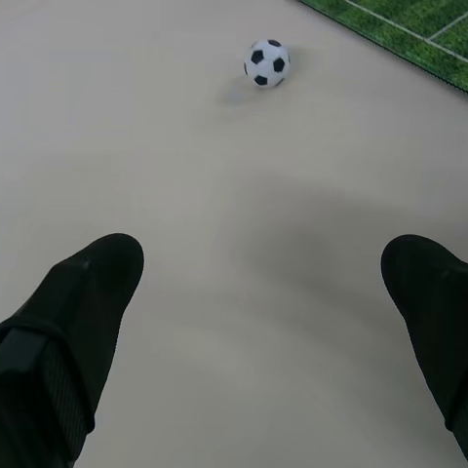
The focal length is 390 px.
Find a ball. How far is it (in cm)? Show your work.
Pixel: (267, 62)
Edges: (251, 47), (283, 79)
Span in pixels = sqrt((283 - 251)**2 + (79 - 47)**2) = 45 px
True span ~ 2.6 cm
Distance from the camera = focal length * true span / span in pixels = 390 * 2.6 / 45 = 22.5 cm
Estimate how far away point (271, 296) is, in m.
0.14
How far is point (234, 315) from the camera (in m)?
0.14
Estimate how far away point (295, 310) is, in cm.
13.7
